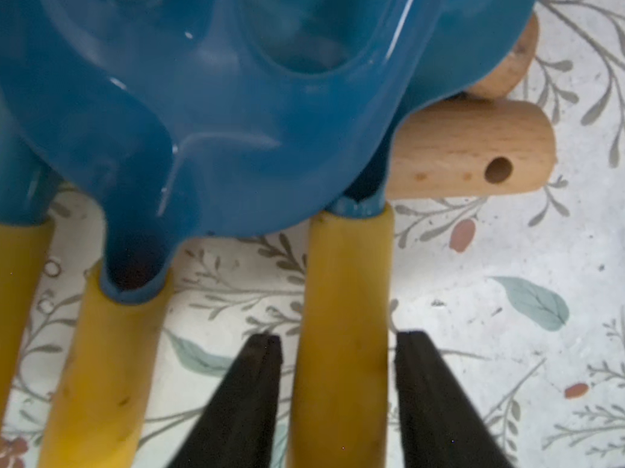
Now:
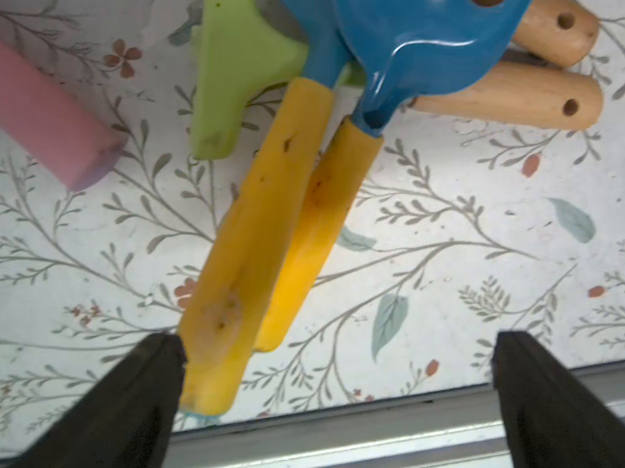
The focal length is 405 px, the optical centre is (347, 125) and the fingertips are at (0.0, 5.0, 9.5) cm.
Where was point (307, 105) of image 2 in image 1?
out of view
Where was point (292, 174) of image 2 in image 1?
out of view
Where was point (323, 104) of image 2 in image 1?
[10, 260]
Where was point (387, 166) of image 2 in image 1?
[245, 262]
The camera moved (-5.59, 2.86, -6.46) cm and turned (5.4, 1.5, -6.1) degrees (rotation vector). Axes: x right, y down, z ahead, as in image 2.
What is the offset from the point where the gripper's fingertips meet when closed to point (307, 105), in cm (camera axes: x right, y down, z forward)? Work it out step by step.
Same point in image 1: out of view, so can't triangulate
Depth by eye ≈ 13.2 cm
Right of the camera = (x - centre x) × depth / focal length = (307 - 347) × 13.2 / 405 = -1.3 cm
Down from the camera = (y - centre y) × depth / focal length = (105 - 125) × 13.2 / 405 = -0.7 cm
From the fingertips = (right, down, depth) - fingertips = (-1.3, -0.7, 13.2) - (0.0, 5.0, 9.5) = (-1.3, -5.7, 3.7) cm
Is that point where the fingertips would close? no
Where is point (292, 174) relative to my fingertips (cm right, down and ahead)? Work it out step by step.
Same point in image 1: out of view, so can't triangulate
Depth by eye ≈ 12.8 cm
Right of the camera = (x - centre x) × depth / focal length = (292 - 347) × 12.8 / 405 = -1.7 cm
Down from the camera = (y - centre y) × depth / focal length = (174 - 125) × 12.8 / 405 = 1.5 cm
From the fingertips = (right, down, depth) - fingertips = (-1.7, 1.5, 12.8) - (0.0, 5.0, 9.5) = (-1.7, -3.5, 3.3) cm
Is that point where the fingertips would close? no
